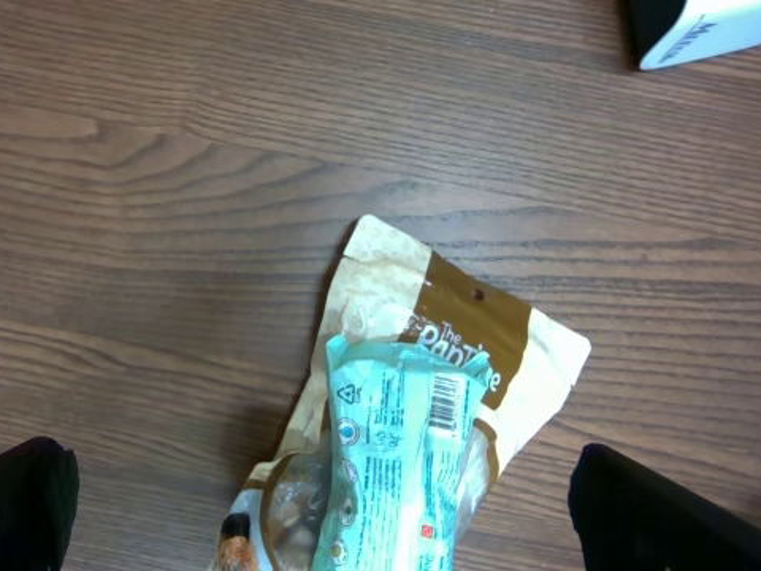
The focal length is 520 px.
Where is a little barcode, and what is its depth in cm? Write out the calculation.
Location: (444, 386)
Endpoints: (442, 429), (448, 377)
Size in pixels = √((448 - 442)² + (429 - 377)²) = 52 px
Real size ≈ 2.4 cm
Distance from the camera = focal length · real size / size in pixels = 520 · 2.4 / 52 = 24.0 cm
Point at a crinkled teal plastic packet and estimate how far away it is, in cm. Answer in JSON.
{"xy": [405, 397], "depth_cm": 24.3}
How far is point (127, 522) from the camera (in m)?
0.30
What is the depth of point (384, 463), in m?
0.24
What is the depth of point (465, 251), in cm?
29.7
